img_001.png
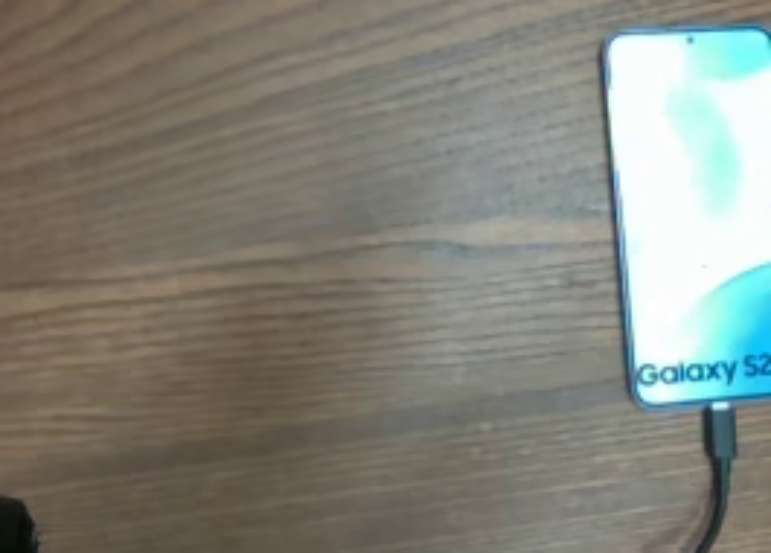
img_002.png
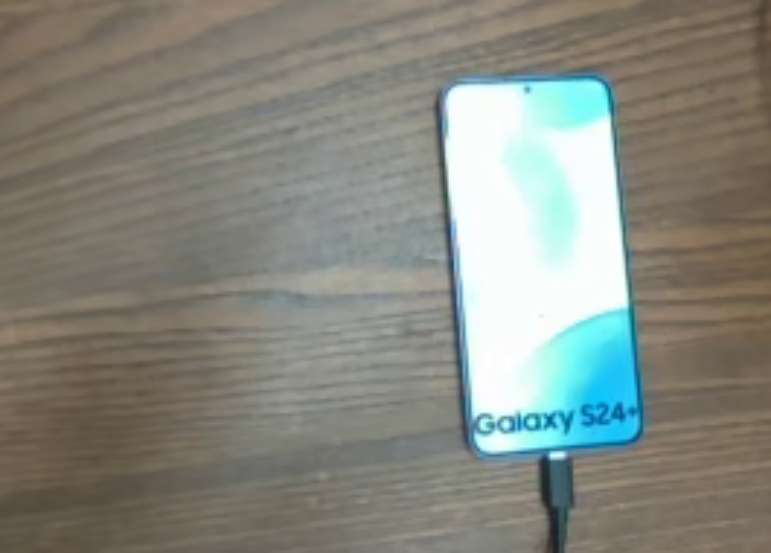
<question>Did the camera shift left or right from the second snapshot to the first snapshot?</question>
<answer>left</answer>
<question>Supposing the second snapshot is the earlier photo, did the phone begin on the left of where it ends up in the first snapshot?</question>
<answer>yes</answer>
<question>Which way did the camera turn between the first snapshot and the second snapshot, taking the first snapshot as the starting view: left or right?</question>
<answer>right</answer>
